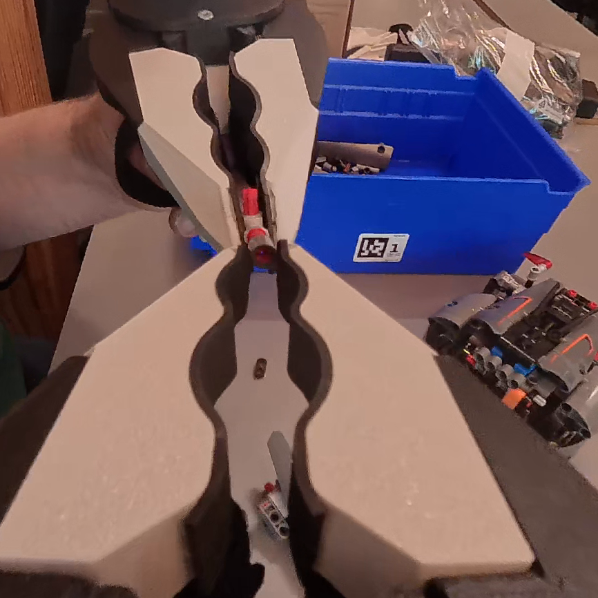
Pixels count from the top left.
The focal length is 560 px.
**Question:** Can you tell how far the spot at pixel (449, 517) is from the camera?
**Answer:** 7.0 centimeters.

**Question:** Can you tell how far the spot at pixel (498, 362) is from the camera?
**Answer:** 34.2 centimeters.

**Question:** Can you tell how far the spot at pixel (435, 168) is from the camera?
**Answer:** 62.1 centimeters.

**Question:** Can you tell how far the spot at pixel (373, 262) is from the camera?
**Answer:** 46.8 centimeters.

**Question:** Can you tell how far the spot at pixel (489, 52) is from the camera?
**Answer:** 61.9 centimeters.

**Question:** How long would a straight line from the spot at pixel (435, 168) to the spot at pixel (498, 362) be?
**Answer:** 33.4 centimeters.

